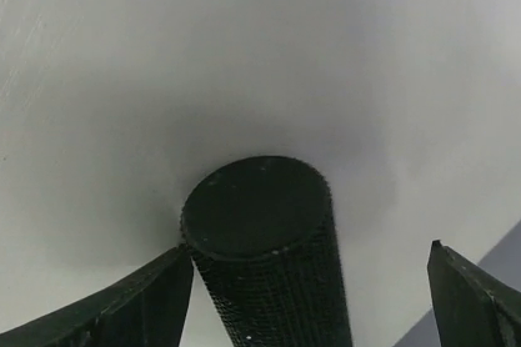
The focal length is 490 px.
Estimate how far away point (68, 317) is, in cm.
9.0
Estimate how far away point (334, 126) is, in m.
0.14
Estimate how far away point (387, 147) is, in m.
0.16
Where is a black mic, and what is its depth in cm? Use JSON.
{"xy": [276, 323], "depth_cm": 13.0}
